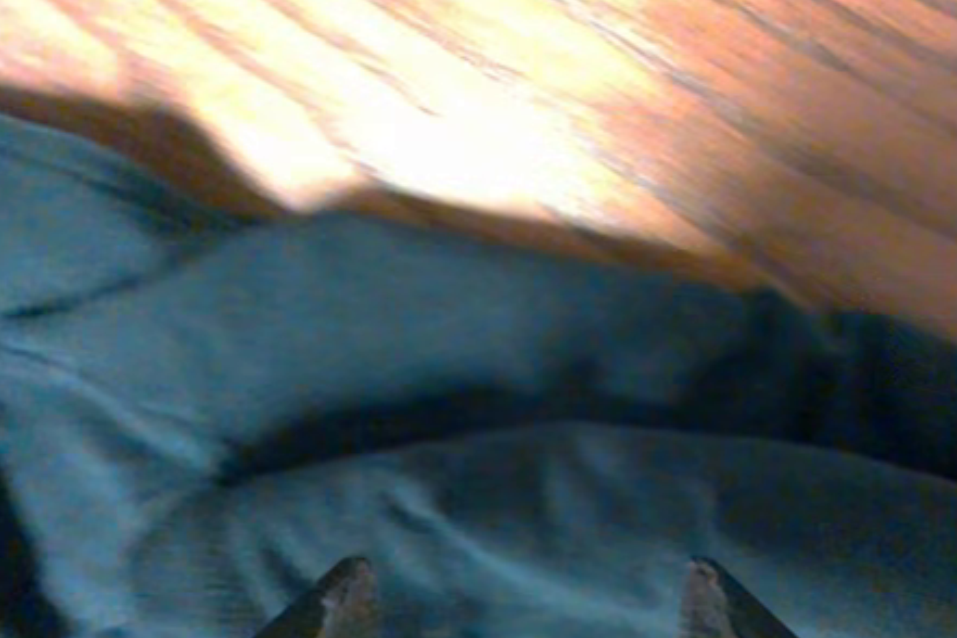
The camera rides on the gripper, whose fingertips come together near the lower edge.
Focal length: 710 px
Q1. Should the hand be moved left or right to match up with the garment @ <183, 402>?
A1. Left

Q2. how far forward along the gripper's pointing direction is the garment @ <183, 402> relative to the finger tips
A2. Roughly 5 cm

